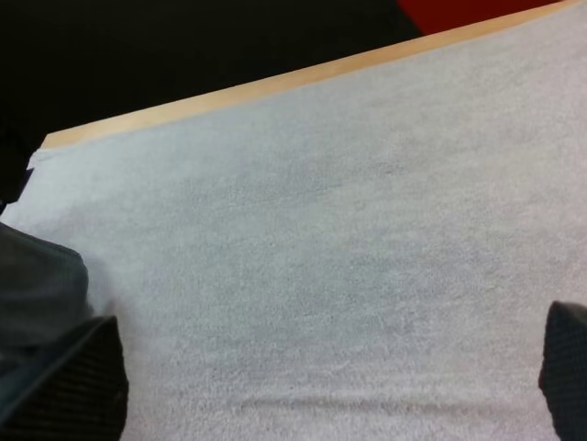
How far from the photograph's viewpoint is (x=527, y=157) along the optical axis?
0.56 m

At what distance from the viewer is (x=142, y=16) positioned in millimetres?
1086

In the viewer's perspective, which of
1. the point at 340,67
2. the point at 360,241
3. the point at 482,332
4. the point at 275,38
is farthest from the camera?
the point at 275,38

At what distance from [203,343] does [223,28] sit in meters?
0.71

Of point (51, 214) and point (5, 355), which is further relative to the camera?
point (51, 214)

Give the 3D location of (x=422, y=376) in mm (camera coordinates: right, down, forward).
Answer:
(104, 125, 478)

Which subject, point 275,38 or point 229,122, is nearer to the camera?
point 229,122

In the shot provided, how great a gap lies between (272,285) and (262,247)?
56 millimetres

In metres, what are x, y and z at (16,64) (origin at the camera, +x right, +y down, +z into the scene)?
(-0.571, -0.330, 1.132)

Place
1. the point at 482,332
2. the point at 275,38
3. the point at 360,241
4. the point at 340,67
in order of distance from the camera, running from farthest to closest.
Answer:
the point at 275,38 → the point at 340,67 → the point at 360,241 → the point at 482,332

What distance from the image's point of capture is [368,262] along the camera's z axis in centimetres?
56.6

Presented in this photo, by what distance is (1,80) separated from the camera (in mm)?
1146

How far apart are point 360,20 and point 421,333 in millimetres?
726

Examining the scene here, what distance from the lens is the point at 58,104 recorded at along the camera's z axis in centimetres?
119.3

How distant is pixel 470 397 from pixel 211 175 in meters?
0.44

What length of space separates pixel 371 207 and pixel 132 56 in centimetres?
75.1

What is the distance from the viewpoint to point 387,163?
633 millimetres

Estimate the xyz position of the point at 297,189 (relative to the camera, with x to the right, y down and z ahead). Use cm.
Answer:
(-0.3, -4.7, 66.7)

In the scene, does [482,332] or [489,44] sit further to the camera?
[489,44]

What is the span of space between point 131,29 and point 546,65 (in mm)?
796

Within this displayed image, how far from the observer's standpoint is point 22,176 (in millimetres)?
946

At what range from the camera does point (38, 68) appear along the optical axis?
1.13m

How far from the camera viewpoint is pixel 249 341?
1.868ft
